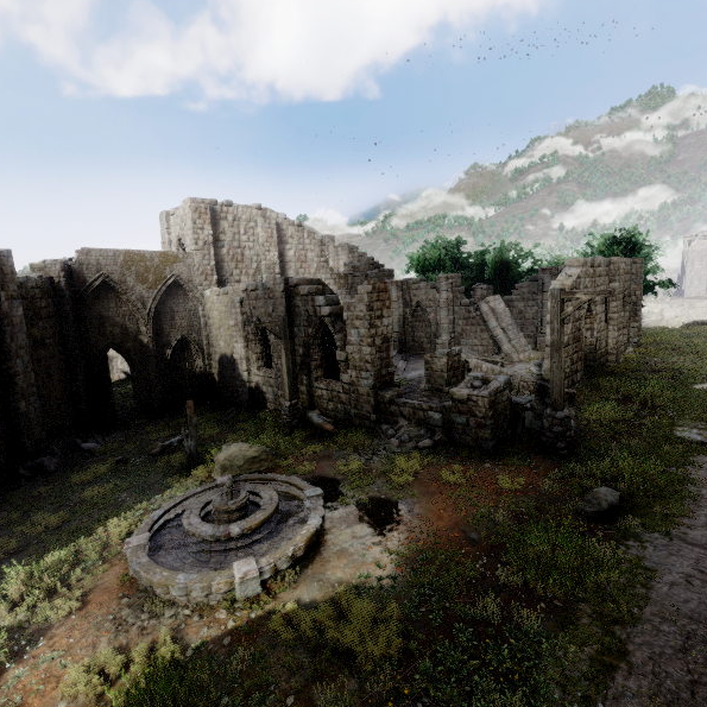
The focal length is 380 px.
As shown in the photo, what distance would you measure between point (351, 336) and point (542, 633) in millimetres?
10975

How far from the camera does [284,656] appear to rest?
5.71 meters

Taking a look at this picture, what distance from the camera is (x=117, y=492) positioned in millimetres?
11862

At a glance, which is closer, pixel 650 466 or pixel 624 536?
pixel 624 536

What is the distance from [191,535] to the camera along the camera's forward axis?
7805 millimetres

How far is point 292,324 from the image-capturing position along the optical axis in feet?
60.1

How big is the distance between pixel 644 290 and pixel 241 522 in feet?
104

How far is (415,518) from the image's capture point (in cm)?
874

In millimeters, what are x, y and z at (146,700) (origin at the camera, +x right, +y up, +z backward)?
(-2604, -4349, -4850)

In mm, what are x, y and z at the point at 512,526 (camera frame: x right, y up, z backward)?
(3326, -3618, -8115)

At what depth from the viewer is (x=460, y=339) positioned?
28.1 metres

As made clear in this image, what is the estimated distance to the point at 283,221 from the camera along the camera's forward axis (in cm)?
2929

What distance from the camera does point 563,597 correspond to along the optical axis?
20.9ft

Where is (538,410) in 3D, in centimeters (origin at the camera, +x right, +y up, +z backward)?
(666, -202, -1385)

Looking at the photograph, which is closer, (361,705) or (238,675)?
(361,705)

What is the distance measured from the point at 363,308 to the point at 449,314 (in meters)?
15.3

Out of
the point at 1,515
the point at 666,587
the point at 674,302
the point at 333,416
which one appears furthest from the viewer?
the point at 674,302

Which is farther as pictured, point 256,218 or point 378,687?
point 256,218

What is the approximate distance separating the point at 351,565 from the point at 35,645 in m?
5.36

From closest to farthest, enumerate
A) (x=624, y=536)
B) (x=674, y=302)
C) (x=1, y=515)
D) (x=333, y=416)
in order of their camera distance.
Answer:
(x=624, y=536) → (x=1, y=515) → (x=333, y=416) → (x=674, y=302)

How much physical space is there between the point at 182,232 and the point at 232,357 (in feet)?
33.1

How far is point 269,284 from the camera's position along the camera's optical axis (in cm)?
1920

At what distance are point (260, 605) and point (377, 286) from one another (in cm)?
1077
